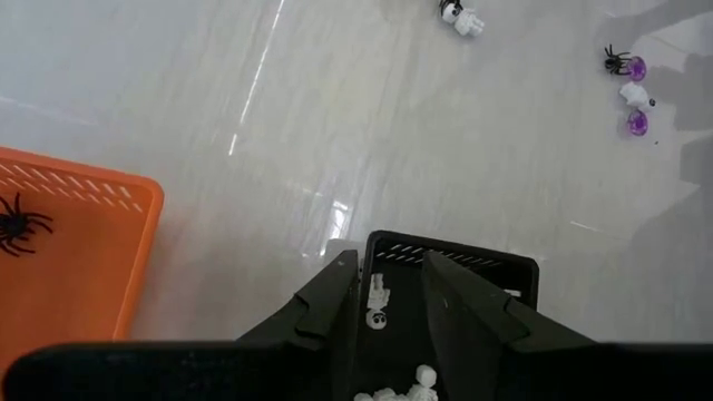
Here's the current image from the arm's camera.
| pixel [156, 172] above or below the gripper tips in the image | Above. |
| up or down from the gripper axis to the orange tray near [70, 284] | Down. |
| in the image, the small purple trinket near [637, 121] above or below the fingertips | Above. |
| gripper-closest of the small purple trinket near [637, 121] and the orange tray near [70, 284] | The orange tray. |
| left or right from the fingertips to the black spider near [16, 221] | Left. |
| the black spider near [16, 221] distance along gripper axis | 7.6 cm. |
